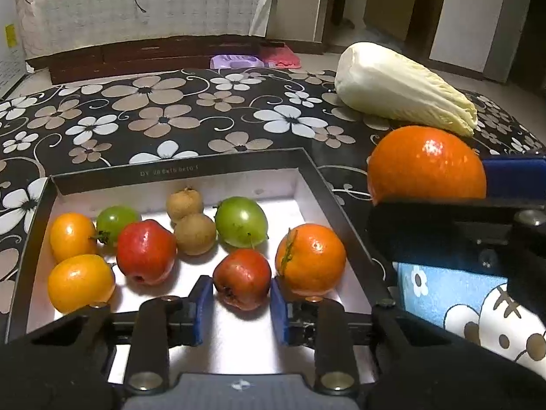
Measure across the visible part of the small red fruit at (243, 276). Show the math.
True size: about 3.0 cm
Opposite edges: (231, 305), (255, 250)
Size in pixels = sqrt((255 - 231)^2 + (305 - 250)^2) = 60 px
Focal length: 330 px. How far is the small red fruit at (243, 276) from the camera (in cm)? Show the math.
Distance from the camera = focal length * true size / size in pixels = 330 * 3.0 / 60 = 16.5 cm
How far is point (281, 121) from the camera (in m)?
0.331
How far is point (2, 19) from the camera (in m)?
1.198
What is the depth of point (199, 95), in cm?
37.2
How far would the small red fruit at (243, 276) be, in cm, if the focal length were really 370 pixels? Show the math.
Distance from the camera = focal length * true size / size in pixels = 370 * 3.0 / 60 = 18.5 cm
